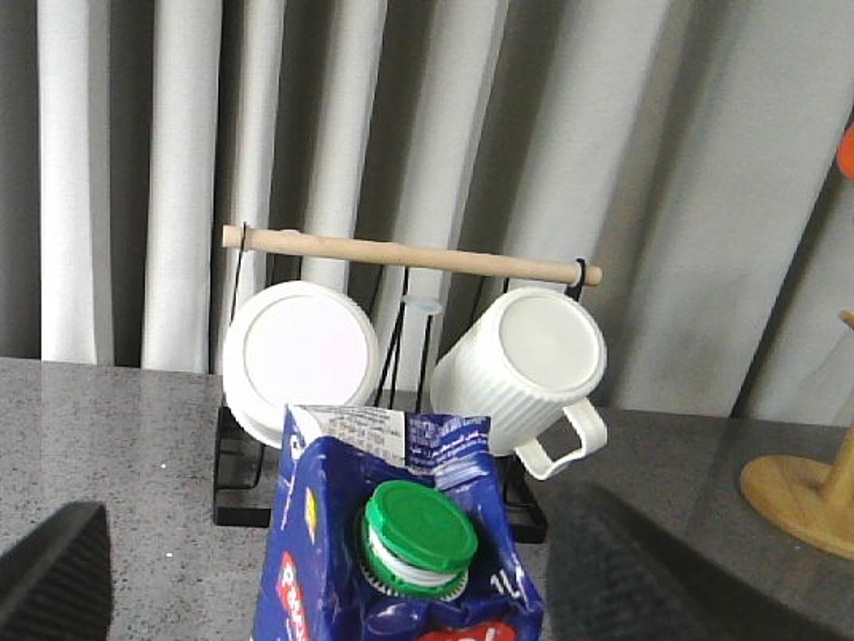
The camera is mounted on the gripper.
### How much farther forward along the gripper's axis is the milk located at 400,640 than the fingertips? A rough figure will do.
The milk located at 400,640: 6 cm.

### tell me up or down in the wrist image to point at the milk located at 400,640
In the picture, down.

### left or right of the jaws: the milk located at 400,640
Should be right.

